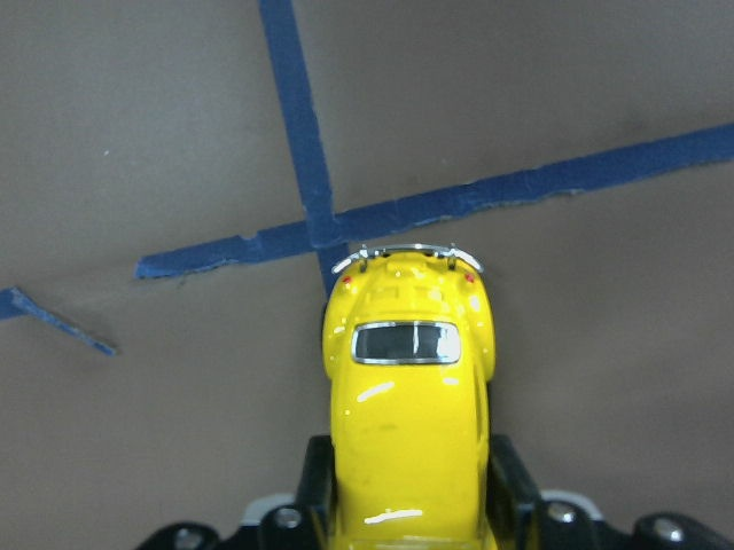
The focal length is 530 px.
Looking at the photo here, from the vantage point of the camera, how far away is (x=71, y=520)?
0.186m

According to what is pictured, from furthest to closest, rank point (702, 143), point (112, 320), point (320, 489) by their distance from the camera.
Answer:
point (112, 320) → point (702, 143) → point (320, 489)

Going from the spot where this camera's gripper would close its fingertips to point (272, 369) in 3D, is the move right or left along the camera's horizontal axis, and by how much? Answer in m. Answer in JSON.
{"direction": "left", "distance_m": 0.043}

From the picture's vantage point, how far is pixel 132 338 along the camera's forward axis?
176mm

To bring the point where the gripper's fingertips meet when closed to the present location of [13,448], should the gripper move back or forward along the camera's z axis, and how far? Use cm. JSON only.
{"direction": "forward", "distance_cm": 2.6}

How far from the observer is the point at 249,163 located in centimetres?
16.6

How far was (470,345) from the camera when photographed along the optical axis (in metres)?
0.135

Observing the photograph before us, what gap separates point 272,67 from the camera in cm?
16.2

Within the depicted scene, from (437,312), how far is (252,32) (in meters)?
0.102

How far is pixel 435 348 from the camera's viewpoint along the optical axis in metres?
0.130

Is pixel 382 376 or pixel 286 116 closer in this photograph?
pixel 382 376

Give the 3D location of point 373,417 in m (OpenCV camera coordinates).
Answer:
(0.001, 0.034, 0.129)

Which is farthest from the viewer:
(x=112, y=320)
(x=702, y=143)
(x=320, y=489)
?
(x=112, y=320)

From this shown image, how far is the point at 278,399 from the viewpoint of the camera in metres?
0.171

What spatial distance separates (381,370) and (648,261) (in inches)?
3.33

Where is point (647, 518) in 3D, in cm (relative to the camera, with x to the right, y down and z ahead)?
(5.7, 5.0, 10.9)

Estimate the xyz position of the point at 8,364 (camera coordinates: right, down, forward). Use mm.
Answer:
(-125, 31, 183)

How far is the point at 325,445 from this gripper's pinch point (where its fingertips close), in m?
0.032

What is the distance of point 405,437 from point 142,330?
0.321ft

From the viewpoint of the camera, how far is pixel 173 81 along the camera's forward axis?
0.547ft

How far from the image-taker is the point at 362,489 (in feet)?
0.425

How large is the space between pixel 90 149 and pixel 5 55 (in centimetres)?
4.3

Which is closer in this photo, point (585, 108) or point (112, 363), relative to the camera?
point (585, 108)

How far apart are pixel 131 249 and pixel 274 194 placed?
0.052 metres

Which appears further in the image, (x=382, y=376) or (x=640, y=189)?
(x=640, y=189)

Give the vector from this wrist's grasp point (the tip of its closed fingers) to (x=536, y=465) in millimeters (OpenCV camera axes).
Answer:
(39, 0, 2)

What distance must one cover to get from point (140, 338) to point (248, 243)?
4.9 centimetres
